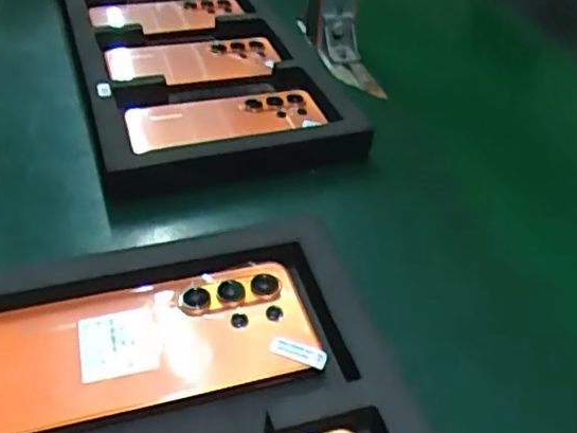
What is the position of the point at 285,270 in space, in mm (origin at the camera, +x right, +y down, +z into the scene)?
(-2, 32, 388)

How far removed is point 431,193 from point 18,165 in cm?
93.8

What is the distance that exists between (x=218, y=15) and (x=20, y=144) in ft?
0.891

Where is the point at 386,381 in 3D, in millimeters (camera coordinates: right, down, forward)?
(49, 82, 325)

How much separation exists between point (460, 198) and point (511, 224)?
118 mm

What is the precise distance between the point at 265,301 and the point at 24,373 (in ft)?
0.423

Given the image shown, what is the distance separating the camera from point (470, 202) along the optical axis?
1.290 metres

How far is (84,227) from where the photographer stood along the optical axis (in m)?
0.485

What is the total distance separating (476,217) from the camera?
129.9cm

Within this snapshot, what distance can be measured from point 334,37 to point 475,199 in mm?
672

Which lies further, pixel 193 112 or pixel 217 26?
pixel 217 26

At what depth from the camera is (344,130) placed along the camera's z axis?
21.31 inches

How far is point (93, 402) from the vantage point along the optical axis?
0.323 metres

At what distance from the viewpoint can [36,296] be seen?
358 millimetres

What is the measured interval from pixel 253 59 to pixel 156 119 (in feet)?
0.442

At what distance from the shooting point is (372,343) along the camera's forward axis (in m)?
0.337

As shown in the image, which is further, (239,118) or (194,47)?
(194,47)

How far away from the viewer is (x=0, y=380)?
1.063ft

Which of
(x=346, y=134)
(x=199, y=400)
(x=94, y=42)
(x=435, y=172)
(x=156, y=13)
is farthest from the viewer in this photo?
(x=435, y=172)

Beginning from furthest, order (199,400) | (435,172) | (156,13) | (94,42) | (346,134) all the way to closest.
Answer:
(435,172), (156,13), (94,42), (346,134), (199,400)

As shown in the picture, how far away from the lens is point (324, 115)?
0.575 m

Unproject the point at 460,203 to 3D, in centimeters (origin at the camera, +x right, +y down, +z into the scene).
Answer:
(34.8, -2.6, 131.7)
